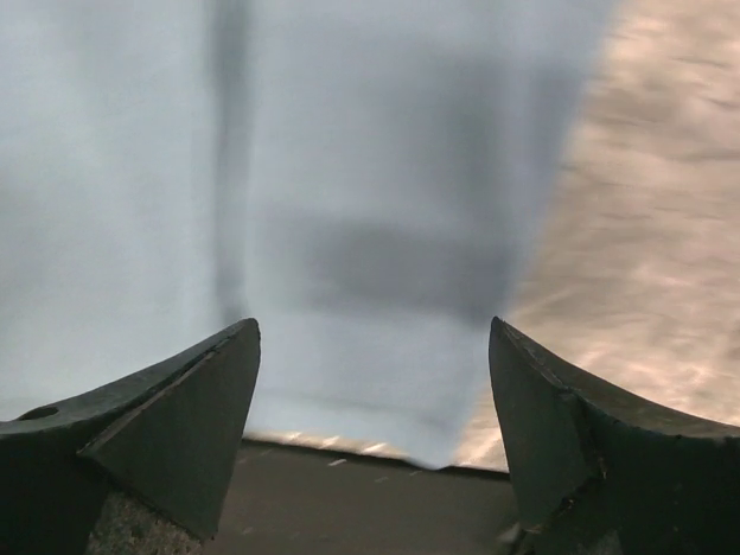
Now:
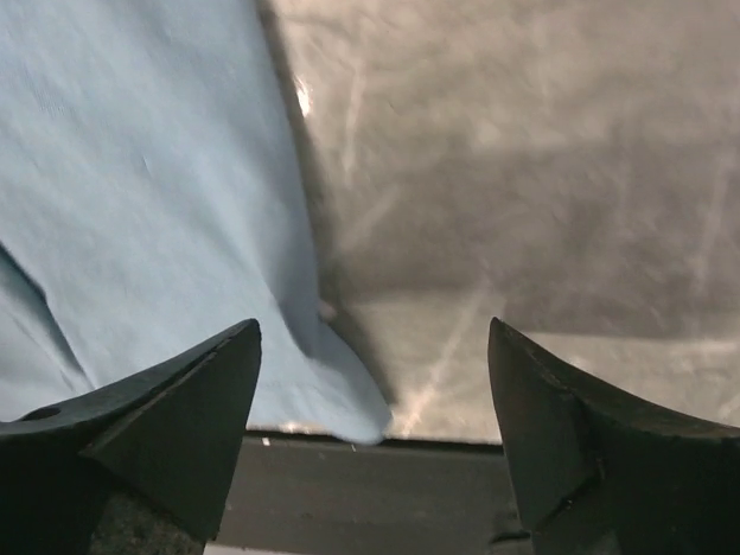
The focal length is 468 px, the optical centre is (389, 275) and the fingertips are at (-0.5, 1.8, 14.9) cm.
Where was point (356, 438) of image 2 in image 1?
[428, 464]
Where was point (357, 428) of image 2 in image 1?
[434, 455]
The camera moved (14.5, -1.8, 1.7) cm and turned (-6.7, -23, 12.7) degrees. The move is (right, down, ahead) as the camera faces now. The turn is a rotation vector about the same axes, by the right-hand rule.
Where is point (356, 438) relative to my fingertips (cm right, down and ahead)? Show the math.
Same point in image 1: (428, 464)
Lens distortion: small
With the camera's turn undone = (428, 464) rotated by (6.7, 23, -12.7) degrees = (669, 388)
Parallax in x = 669 - 356 = 313 px
Pixels from centre = 669 - 389 = 280 px
Depth = (focal length * move right - pixels from centre * move ahead) / parallax = (468 * 14.5 - 280 * 1.7) / 313 = (6786 - 476) / 313 = 6310 / 313 = 20.2 cm
Right of the camera = (x - centre x) * depth / focal length = (356 - 389) * 20.2 / 468 = -1.4 cm
Down from the camera = (y - centre y) * depth / focal length = (438 - 275) * 20.2 / 468 = 7.0 cm
From the fingertips = (right, down, depth) - fingertips = (-1.4, 7.0, 20.2) - (-0.5, 1.8, 14.9) = (-0.9, 5.2, 5.3) cm
Would the fingertips close on that exact spot? no
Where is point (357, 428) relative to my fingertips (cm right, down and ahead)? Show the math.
Same point in image 1: (434, 455)
Lens distortion: small
With the camera's turn undone = (434, 455) rotated by (6.7, 23, -12.7) degrees = (675, 378)
Parallax in x = 675 - 357 = 318 px
Pixels from centre = 675 - 389 = 286 px
Depth = (focal length * move right - pixels from centre * move ahead) / parallax = (468 * 14.5 - 286 * 1.7) / 318 = (6786 - 486.2) / 318 = 6299.8 / 318 = 19.8 cm
Right of the camera = (x - centre x) * depth / focal length = (357 - 389) * 19.8 / 468 = -1.4 cm
Down from the camera = (y - centre y) * depth / focal length = (428 - 275) * 19.8 / 468 = 6.5 cm
From the fingertips = (right, down, depth) - fingertips = (-1.4, 6.5, 19.8) - (-0.5, 1.8, 14.9) = (-0.9, 4.7, 4.9) cm
Would the fingertips close on that exact spot? no
